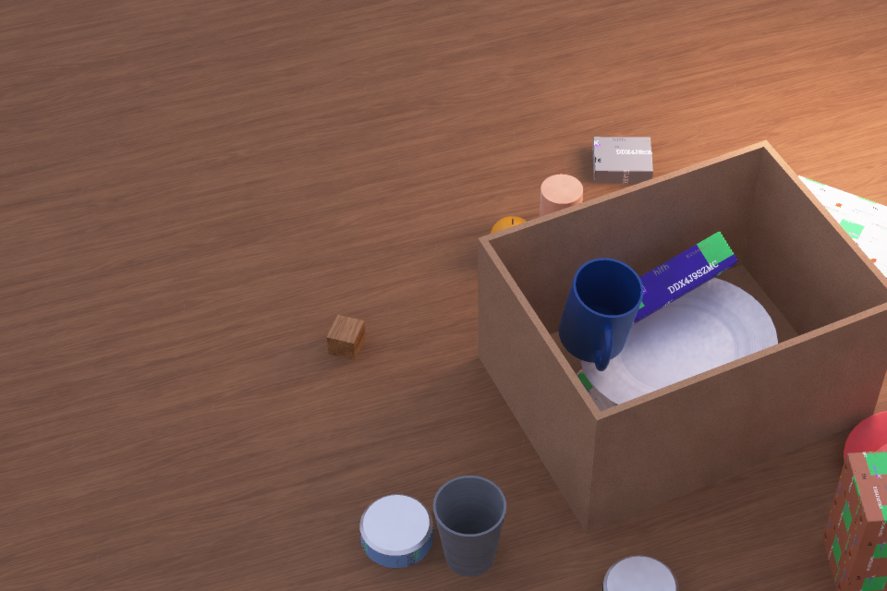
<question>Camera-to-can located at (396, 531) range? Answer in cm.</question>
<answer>185</answer>
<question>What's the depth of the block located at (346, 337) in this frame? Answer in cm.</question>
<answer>205</answer>
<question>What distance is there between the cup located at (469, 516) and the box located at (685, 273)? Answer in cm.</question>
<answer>40</answer>
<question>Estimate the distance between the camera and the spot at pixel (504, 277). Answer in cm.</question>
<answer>186</answer>
